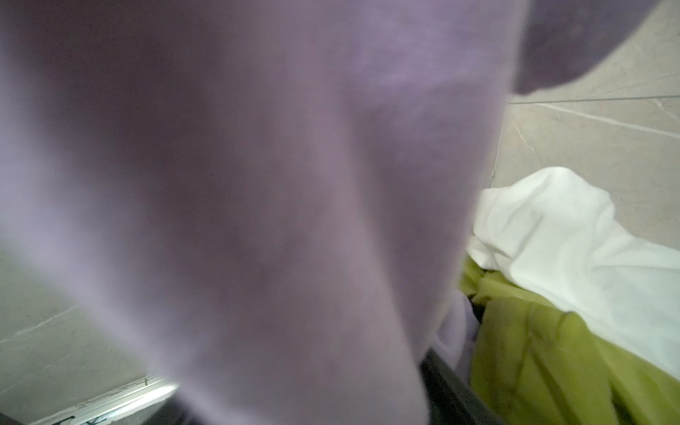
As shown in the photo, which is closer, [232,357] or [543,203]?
[232,357]

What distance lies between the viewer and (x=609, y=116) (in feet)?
1.032

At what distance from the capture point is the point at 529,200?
8.74 inches

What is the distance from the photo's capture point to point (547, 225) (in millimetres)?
203

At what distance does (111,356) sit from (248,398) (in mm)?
379

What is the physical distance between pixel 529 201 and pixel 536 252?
4.4cm

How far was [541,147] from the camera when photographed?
0.382m

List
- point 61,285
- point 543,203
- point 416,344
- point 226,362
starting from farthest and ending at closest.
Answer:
point 61,285, point 543,203, point 416,344, point 226,362

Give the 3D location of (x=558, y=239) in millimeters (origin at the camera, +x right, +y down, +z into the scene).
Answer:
(169, 19, 197)

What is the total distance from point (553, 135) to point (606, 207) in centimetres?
20.6

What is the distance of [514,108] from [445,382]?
46.1 centimetres

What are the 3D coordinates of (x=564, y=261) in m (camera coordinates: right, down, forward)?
(0.170, 0.035, 0.193)

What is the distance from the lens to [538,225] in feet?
0.682

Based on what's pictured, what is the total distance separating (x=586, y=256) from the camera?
0.194 metres

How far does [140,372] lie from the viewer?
31.0 cm

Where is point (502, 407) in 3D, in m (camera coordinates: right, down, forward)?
(0.077, 0.087, 0.119)

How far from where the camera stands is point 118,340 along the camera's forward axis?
0.285 m

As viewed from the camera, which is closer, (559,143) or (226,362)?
(226,362)

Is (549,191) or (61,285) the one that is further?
(61,285)

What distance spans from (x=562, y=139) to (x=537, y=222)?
236mm

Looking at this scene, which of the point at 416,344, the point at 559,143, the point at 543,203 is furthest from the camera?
the point at 559,143

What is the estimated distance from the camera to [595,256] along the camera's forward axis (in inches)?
7.80

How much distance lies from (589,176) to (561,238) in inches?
8.88
